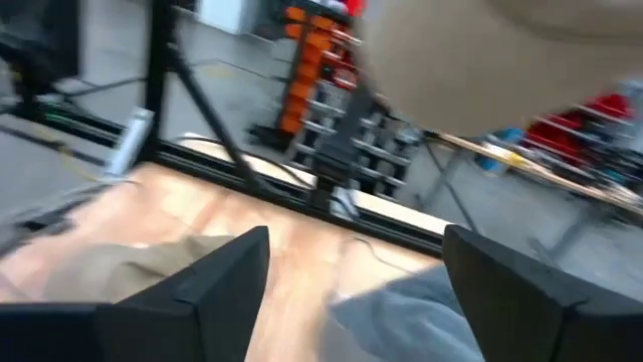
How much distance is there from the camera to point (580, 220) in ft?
8.206

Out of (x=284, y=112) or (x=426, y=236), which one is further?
(x=284, y=112)

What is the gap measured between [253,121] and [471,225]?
2.191 metres

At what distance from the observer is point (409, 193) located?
290.0 centimetres

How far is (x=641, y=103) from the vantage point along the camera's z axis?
401.8cm

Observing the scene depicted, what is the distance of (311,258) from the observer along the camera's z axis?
56.6 centimetres

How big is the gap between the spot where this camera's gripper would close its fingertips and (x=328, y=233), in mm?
541

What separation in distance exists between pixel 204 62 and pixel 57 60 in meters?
3.909

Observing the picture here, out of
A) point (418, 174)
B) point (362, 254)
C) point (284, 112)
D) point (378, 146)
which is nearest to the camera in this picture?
point (362, 254)

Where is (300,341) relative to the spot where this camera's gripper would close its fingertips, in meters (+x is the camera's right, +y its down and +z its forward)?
(-0.040, 0.190, 0.313)

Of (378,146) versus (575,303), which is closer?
(575,303)

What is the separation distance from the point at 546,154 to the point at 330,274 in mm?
2587

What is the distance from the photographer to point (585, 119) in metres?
4.185

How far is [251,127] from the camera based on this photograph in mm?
2823

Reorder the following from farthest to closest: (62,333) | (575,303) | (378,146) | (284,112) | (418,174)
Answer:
(418,174)
(284,112)
(378,146)
(575,303)
(62,333)

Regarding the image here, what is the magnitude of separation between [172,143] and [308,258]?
0.392m

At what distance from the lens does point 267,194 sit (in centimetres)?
66.3

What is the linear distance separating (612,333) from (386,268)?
0.578m

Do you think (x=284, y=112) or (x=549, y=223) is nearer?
(x=284, y=112)

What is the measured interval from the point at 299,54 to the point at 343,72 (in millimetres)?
385

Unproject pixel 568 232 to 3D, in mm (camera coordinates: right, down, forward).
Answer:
(1990, 408, 2598)

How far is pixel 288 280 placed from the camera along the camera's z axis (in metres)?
0.508

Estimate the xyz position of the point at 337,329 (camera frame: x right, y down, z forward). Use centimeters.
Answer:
(2.0, 20.8, 45.8)

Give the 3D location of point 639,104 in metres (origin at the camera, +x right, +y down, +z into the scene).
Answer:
(3.974, -0.985, 4.025)

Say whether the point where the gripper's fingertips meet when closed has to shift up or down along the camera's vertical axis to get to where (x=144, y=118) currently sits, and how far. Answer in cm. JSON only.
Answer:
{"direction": "up", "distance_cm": 13.9}

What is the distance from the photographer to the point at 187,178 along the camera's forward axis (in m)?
0.649

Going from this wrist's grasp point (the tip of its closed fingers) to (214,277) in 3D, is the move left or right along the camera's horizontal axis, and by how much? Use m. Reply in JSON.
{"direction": "left", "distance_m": 0.034}
